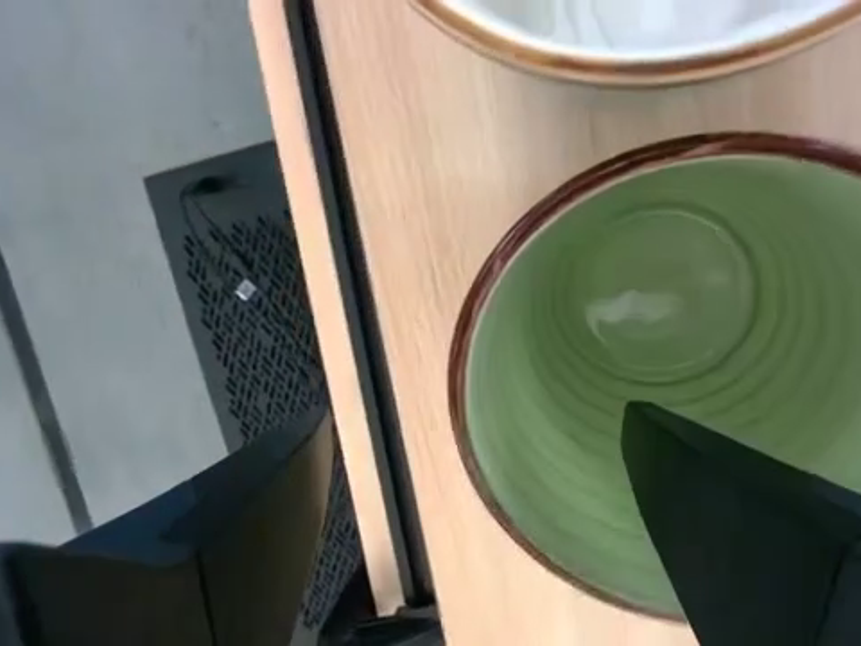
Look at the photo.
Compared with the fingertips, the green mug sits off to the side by 3.6in to the right.
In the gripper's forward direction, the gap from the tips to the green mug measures 3.4in.
